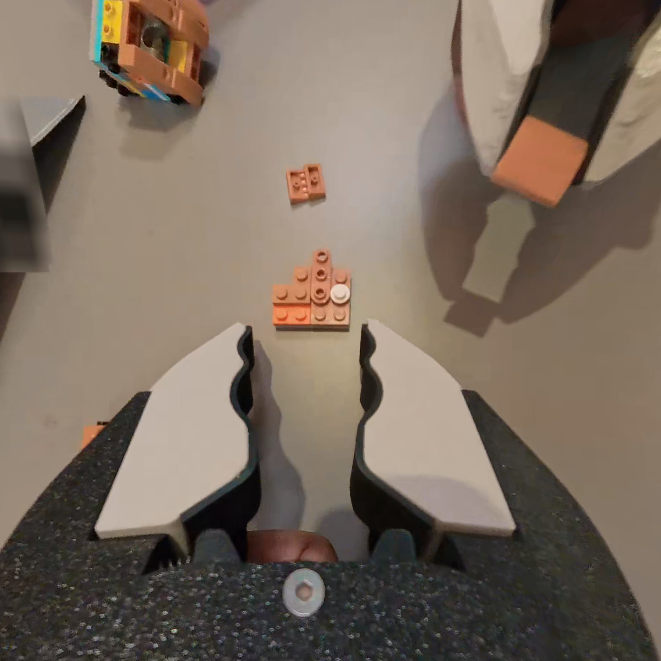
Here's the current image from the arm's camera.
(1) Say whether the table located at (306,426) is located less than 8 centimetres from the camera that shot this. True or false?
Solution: False.
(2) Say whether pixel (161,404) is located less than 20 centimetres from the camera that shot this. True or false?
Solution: True.
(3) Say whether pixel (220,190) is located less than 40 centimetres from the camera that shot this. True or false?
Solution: True.
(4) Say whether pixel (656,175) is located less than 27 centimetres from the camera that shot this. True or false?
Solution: True.
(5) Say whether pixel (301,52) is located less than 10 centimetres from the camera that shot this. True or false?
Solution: False.
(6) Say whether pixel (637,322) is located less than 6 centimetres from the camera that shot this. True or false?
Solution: False.
